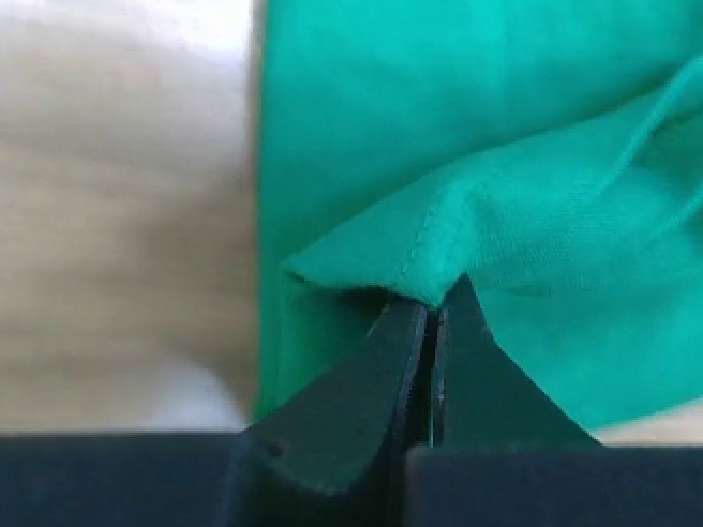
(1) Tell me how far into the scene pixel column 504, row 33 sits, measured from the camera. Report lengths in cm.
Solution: 18.4 cm
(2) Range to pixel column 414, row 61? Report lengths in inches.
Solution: 6.9 in
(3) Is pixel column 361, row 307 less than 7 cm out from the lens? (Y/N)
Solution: N
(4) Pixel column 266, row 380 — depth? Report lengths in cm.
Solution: 18.1 cm
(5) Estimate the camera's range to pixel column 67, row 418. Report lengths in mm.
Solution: 169 mm
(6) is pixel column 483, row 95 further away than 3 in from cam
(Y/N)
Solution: Y
